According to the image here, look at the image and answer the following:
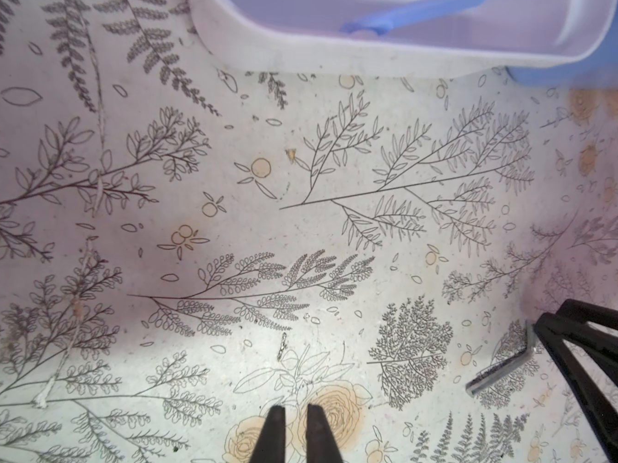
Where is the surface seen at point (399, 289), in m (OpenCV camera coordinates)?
(0.050, 0.031, 0.172)

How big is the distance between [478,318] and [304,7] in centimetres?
19.1

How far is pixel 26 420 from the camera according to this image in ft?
0.36

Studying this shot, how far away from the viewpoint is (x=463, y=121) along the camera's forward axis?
0.581 feet

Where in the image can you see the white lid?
(346,51)

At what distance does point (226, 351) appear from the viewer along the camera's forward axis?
0.14 m

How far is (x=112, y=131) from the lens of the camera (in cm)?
11.2

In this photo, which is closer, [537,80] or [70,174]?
[70,174]

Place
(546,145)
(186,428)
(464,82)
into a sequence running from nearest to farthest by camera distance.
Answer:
(186,428) → (464,82) → (546,145)

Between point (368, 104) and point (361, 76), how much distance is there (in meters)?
0.01

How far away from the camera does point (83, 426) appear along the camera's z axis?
116 millimetres

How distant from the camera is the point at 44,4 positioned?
4.00 inches

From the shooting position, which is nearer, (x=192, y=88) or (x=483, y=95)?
(x=192, y=88)

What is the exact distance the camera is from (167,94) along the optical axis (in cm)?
11.8

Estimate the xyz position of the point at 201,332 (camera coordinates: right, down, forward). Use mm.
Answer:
(-47, 42, 131)

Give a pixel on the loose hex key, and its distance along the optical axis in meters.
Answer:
[499,371], 0.214 meters

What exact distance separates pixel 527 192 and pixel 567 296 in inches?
3.60

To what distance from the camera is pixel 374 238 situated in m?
0.16
